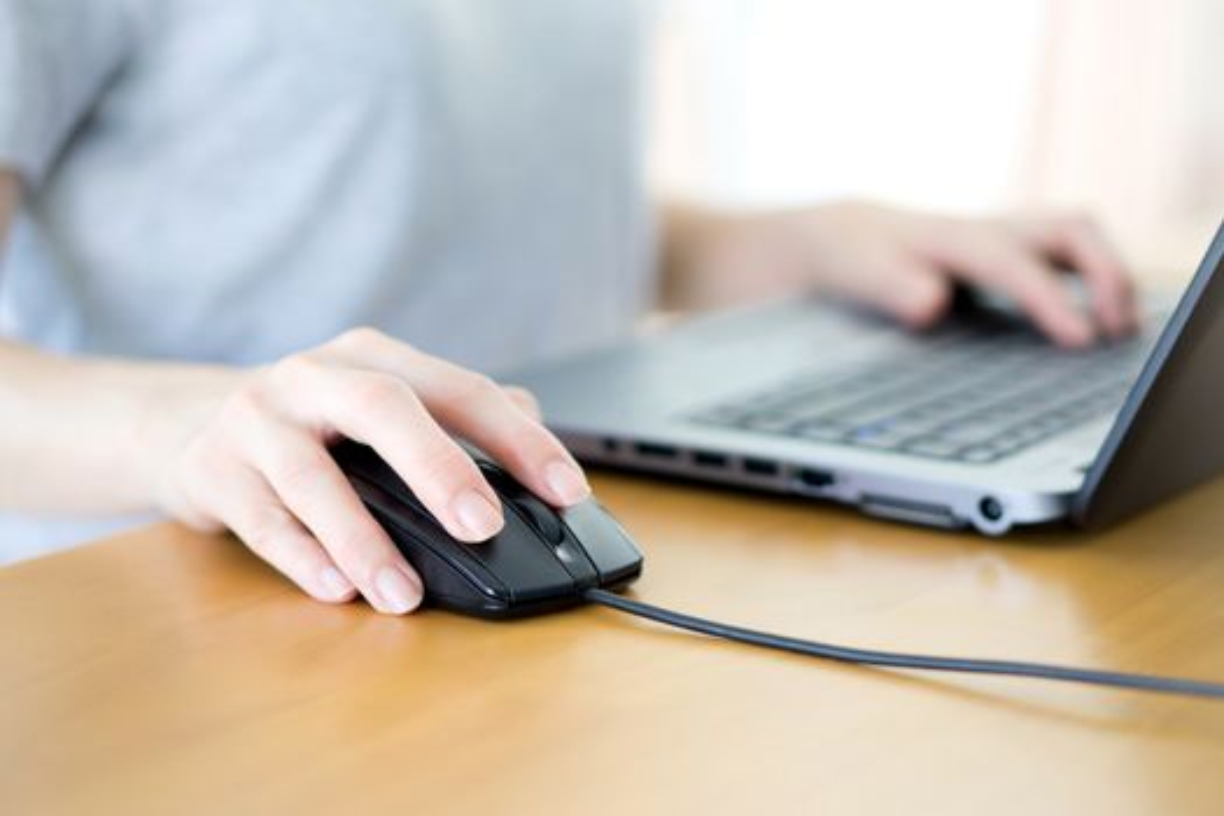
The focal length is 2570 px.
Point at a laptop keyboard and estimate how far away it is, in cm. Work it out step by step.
Pixel: (947, 397)
Endpoints: (695, 420), (1134, 378)
Apparent size = √((1134 - 695)² + (420 - 378)²) = 441 px
Real size ≈ 16.5 cm
Depth = focal length · real size / apparent size = 2570 · 16.5 / 441 = 96.2 cm
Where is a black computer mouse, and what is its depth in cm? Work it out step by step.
Pixel: (502, 560)
Endpoints: (332, 453), (630, 581)
Apparent size = √((630 - 332)² + (581 - 453)²) = 324 px
Real size ≈ 9.8 cm
Depth = focal length · real size / apparent size = 2570 · 9.8 / 324 = 77.7 cm
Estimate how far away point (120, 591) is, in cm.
80.0
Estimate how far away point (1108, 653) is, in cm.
74.2
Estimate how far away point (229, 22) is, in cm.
107.8
